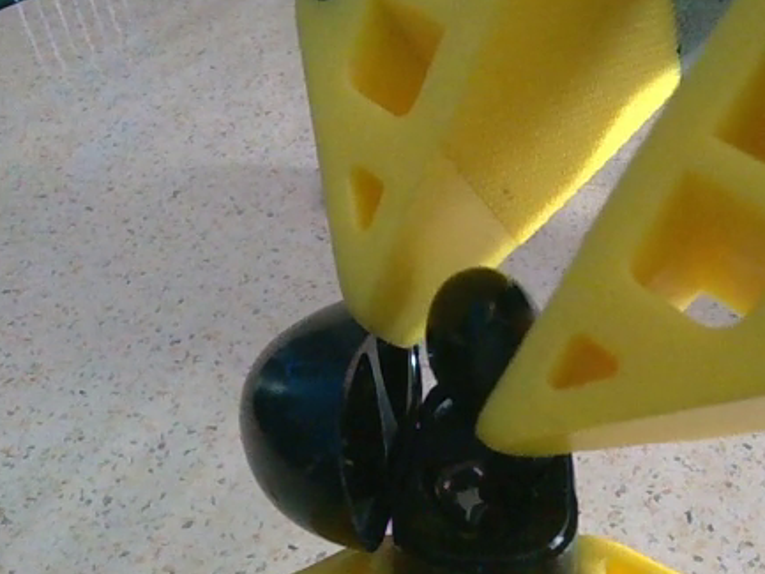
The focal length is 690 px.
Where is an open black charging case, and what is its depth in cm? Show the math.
Pixel: (311, 437)
Opposite edges: (315, 533), (572, 467)
Apparent size = √((572 − 315)² + (533 − 467)²) = 265 px
Actual size ≈ 2.7 cm
Distance from the camera = focal length × actual size ÷ apparent size = 690 × 2.7 ÷ 265 = 7.0 cm
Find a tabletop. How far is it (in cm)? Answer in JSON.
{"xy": [90, 260], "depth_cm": 36.0}
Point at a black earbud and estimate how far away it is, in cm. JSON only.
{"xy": [479, 322], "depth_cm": 6.7}
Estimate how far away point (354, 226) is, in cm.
7.3
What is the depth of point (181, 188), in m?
0.407
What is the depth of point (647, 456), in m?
0.295
